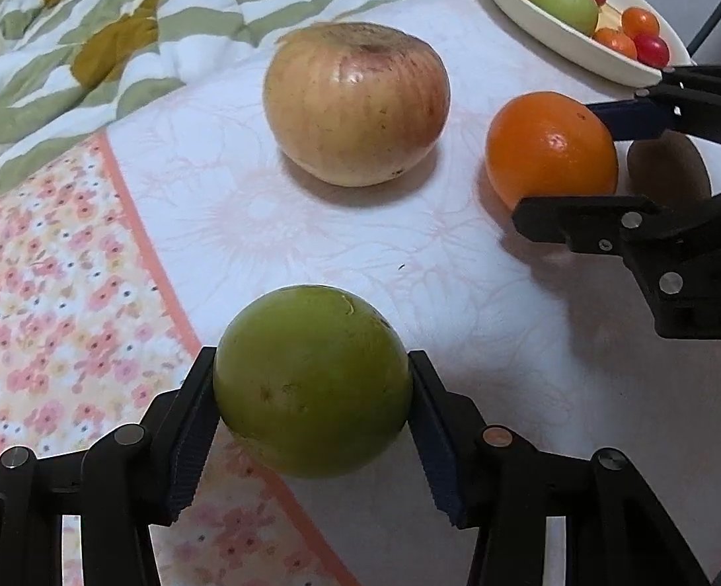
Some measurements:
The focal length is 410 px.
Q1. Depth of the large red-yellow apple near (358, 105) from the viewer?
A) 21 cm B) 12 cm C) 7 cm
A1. B)

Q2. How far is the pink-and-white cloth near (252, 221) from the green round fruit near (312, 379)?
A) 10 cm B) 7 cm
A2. A)

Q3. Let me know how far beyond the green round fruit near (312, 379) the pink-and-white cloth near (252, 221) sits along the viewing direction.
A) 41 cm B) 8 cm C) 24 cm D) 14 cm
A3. B)

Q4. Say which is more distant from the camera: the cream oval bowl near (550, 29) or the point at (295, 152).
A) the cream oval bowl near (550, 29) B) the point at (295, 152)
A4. A)

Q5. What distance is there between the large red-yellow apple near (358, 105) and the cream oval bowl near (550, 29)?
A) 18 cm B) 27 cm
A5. A)

